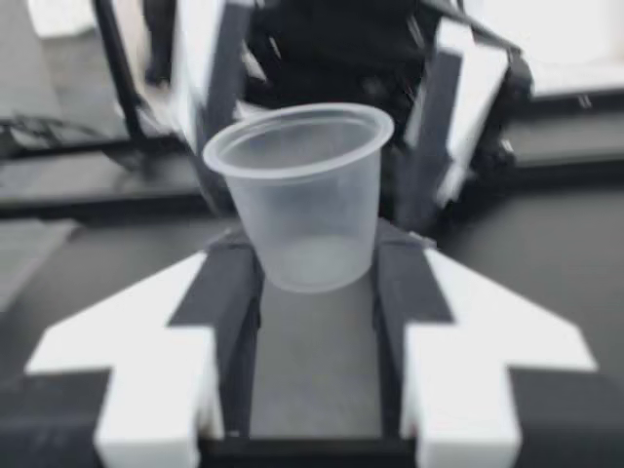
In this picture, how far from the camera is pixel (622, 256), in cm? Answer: About 43 centimeters.
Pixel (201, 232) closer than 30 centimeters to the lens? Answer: Nope.
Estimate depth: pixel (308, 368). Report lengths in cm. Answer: 37 centimeters from the camera.
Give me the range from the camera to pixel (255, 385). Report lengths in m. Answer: Roughly 0.37 meters.
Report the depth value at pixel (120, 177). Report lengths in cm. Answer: Maybe 72 centimeters.
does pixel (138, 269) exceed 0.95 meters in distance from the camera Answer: Nope.
